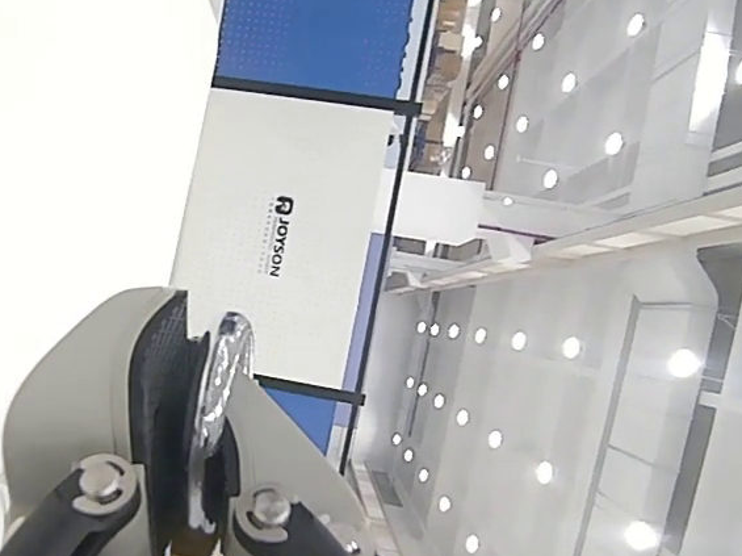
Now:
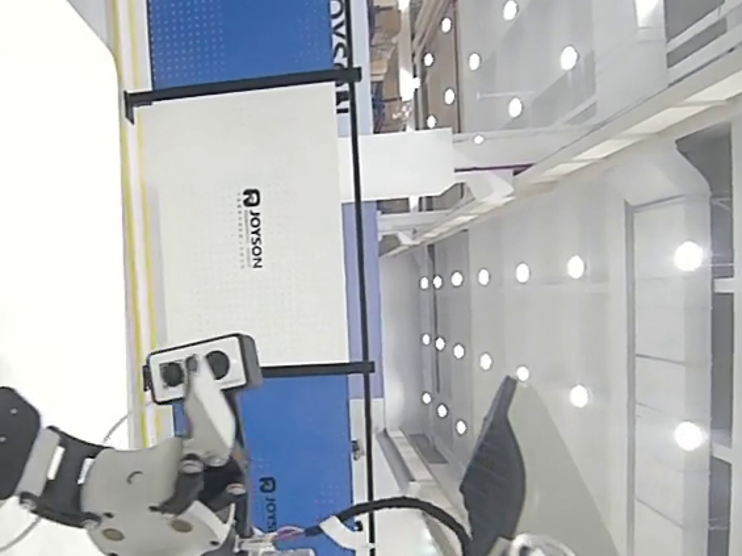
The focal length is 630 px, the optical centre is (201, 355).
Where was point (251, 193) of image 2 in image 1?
[285, 201]
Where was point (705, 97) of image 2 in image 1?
[737, 214]
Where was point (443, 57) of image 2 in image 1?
[492, 112]
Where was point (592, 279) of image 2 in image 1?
[584, 362]
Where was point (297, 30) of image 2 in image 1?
[365, 52]
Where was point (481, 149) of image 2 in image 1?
[508, 211]
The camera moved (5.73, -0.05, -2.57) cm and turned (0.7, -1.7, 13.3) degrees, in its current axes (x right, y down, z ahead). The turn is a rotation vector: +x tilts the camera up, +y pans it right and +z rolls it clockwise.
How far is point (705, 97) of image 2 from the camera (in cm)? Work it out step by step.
In image 1: (737, 214)
Lens distortion: too large to triangulate
Estimated depth ≈ 384.9 cm
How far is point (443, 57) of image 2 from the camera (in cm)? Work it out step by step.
In image 1: (492, 112)
Lens distortion: small
Without the rotation = (492, 112) rotated by (-0.7, 1.7, -13.3) degrees = (449, 55)
Shift in x = 449 − 443 = 6 px, too small to triangulate
Estimated depth ≈ 616.4 cm
